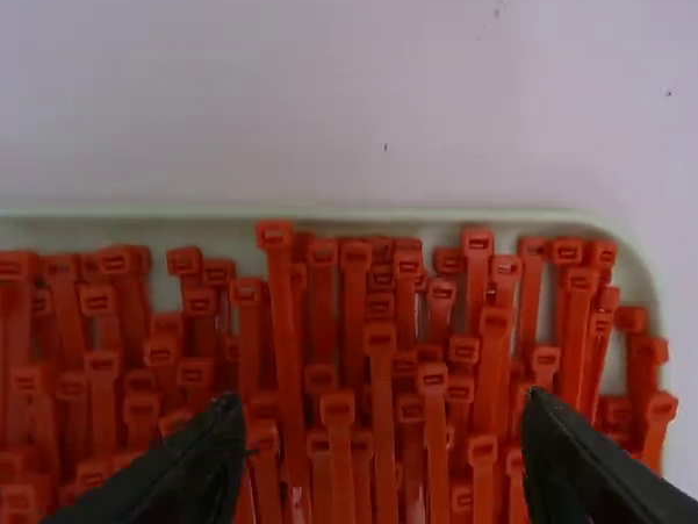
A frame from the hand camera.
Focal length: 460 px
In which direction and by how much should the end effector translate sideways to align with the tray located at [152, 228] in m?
0.069 m left

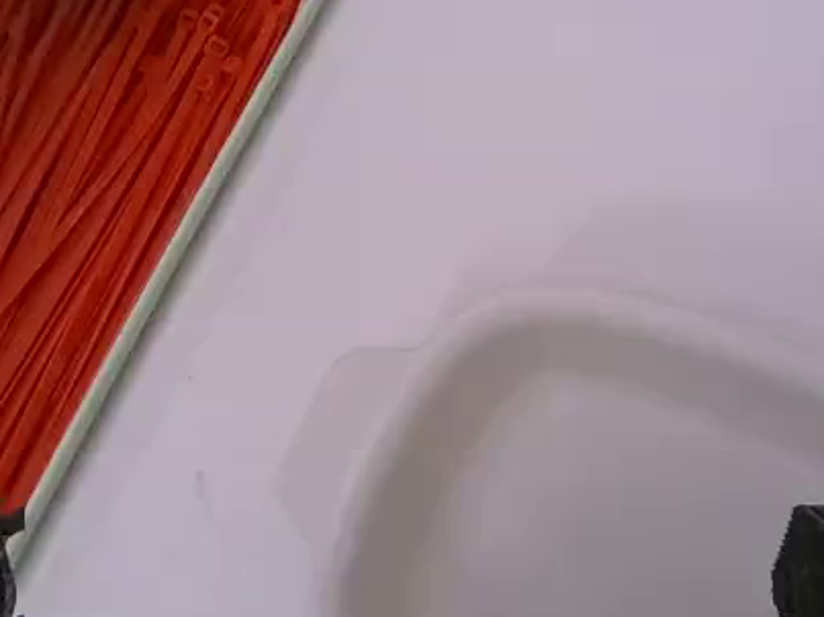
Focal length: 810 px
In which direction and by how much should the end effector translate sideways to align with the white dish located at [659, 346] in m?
0.075 m right

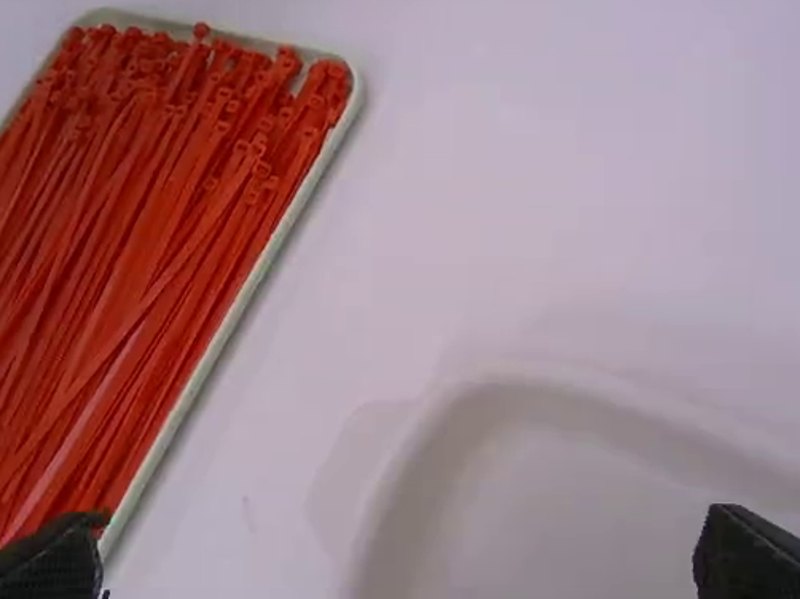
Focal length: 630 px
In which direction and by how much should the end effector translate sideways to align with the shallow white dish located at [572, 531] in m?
0.067 m right

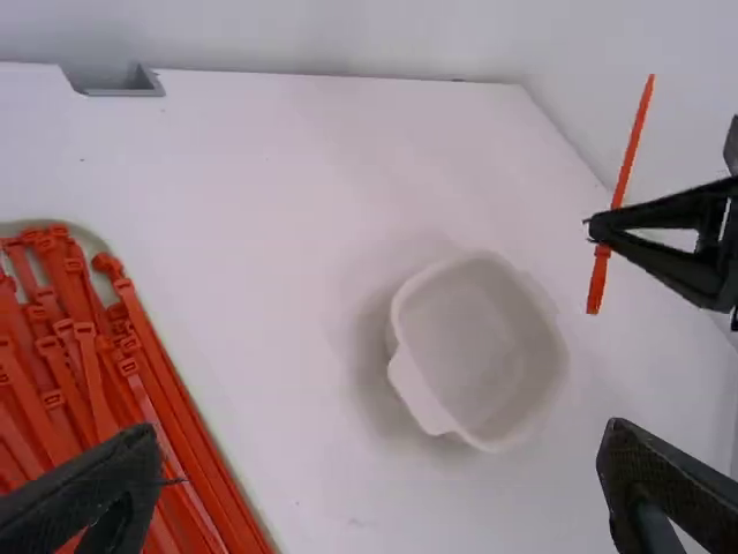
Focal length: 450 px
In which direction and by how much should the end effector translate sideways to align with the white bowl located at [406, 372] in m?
0.018 m right

